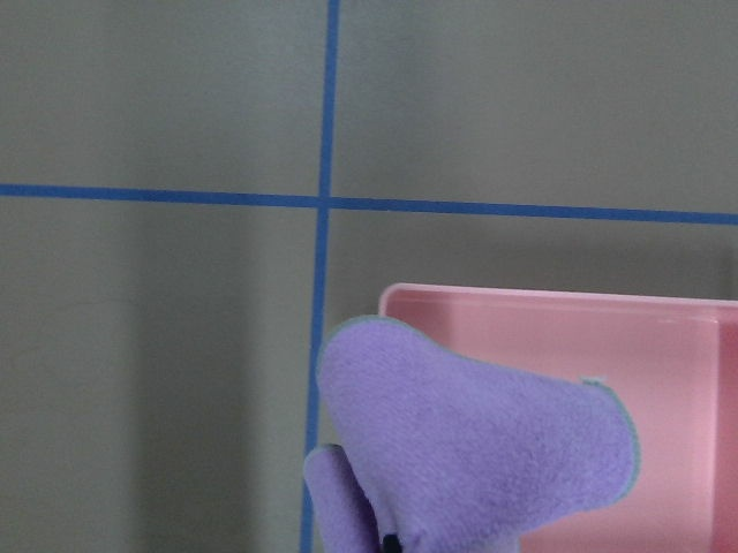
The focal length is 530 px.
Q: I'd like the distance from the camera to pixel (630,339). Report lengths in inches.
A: 18.1 in
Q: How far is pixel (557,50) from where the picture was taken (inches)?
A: 18.6 in
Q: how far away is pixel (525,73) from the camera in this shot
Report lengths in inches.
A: 18.5 in
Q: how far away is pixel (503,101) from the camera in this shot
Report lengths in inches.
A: 18.4 in
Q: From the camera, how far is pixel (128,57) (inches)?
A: 17.8 in
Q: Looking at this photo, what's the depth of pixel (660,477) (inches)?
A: 17.9 in
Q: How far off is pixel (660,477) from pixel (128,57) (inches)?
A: 22.8 in
